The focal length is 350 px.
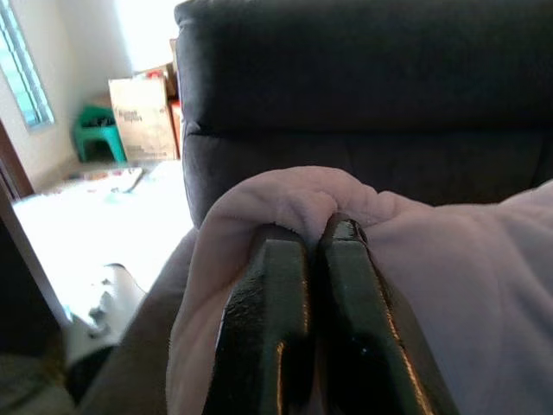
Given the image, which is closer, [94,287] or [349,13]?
[349,13]

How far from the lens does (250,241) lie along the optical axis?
0.326ft

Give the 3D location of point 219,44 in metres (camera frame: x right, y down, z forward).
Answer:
(-0.087, -0.236, 0.515)

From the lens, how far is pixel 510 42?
485mm

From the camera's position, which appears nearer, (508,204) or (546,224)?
(546,224)

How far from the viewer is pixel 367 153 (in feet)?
1.77

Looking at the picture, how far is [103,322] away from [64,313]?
179 millimetres

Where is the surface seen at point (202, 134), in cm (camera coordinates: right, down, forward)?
(-12.3, -11.4, 57.3)

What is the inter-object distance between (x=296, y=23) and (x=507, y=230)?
462 mm

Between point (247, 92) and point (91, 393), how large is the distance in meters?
0.44

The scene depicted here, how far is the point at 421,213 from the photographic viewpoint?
11.8 cm

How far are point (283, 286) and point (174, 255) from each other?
57.9 centimetres

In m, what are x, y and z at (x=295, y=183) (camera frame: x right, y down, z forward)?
(0.005, -0.006, 0.100)

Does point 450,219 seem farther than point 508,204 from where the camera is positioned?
No

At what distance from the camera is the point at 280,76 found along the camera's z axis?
1.675 ft

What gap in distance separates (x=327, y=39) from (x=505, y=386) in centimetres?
49.1

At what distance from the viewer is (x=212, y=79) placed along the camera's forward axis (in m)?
0.53

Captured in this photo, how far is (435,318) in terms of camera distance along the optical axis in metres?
0.09

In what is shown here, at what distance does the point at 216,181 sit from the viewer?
563 mm

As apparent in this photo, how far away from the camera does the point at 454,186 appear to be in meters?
0.54

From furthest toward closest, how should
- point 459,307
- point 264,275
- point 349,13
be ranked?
1. point 349,13
2. point 459,307
3. point 264,275

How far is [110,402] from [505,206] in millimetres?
400

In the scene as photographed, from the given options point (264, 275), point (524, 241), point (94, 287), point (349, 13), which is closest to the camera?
point (264, 275)
